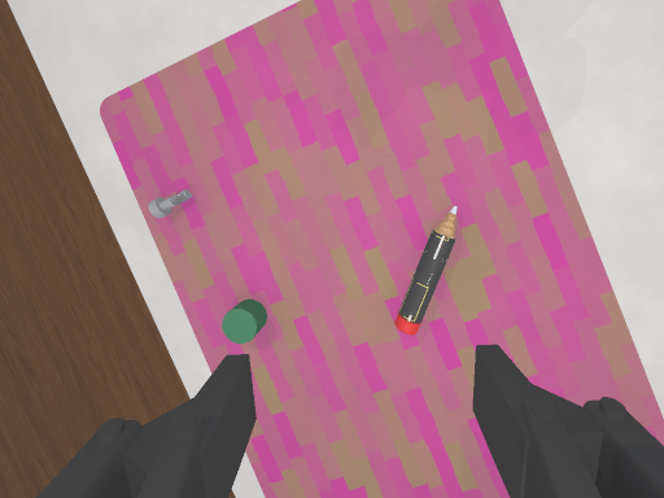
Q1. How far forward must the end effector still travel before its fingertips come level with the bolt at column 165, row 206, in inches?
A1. 6.8 in.

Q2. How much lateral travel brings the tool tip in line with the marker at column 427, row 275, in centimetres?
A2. Right by 4.8 cm.

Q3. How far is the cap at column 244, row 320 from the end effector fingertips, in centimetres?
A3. 18.1 cm.

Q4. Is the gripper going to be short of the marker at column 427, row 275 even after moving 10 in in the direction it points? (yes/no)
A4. No.

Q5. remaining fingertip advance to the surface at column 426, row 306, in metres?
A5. 0.132 m.

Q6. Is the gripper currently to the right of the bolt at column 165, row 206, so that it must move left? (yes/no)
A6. Yes.

